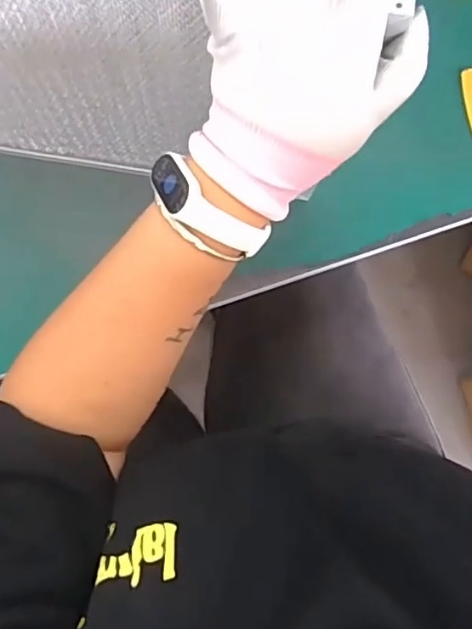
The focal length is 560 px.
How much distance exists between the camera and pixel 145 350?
1.088 ft

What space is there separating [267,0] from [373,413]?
1.520ft

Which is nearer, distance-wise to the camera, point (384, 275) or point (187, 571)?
point (187, 571)

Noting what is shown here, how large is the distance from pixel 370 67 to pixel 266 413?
0.431 meters

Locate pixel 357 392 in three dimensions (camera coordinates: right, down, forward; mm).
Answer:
(130, 81, 613)

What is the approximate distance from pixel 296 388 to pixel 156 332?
0.317 meters

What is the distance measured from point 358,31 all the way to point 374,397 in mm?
447

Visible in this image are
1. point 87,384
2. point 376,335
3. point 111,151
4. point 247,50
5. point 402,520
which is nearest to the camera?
point 247,50

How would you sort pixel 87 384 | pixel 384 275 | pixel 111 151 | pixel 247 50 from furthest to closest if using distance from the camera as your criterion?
pixel 384 275, pixel 111 151, pixel 87 384, pixel 247 50

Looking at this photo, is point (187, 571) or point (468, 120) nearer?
point (187, 571)

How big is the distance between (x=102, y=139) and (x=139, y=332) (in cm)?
23.5

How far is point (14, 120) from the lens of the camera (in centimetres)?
45.5

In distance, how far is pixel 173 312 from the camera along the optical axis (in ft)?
1.072

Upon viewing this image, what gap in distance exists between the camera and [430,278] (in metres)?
1.279

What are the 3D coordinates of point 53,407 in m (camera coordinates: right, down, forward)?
(-0.108, 0.054, 0.330)

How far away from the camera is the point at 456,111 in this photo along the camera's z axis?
526 millimetres

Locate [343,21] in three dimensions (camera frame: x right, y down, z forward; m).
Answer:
(0.046, -0.126, 0.232)

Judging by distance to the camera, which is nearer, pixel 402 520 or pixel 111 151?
pixel 402 520

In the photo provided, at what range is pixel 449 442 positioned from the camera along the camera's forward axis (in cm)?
123.4

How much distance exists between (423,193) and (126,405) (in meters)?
0.344

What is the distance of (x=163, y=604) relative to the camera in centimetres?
24.5

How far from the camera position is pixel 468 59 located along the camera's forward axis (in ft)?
1.726

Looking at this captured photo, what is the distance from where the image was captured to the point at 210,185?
0.973 feet
